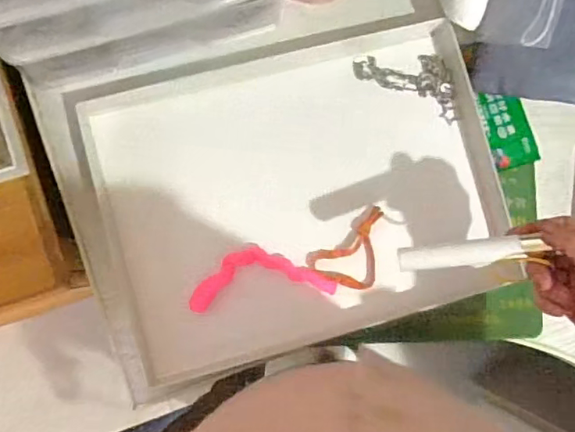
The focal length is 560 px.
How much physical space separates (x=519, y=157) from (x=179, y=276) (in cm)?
34.4

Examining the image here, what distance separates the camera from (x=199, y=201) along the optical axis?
509mm

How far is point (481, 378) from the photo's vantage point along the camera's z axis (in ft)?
1.736

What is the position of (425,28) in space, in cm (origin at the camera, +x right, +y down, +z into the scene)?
(13.2, -17.9, 53.2)

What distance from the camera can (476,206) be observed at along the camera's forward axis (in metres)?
0.529

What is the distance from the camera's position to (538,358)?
512 mm

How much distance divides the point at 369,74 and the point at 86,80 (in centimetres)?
26.0

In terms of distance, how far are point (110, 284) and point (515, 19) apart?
42.5cm

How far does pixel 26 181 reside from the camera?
0.429 meters

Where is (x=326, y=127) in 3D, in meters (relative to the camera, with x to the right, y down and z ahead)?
(0.037, -0.082, 0.517)

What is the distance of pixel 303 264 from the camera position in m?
0.506

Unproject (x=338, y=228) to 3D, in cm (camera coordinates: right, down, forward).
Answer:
(4.7, 1.2, 51.4)

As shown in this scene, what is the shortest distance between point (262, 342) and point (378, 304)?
10.9cm

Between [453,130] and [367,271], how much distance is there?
159mm

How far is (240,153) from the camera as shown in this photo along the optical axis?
1.685 ft

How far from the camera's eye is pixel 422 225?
0.524 meters

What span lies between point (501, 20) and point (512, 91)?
0.205 feet

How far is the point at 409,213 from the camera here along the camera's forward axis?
0.523 meters
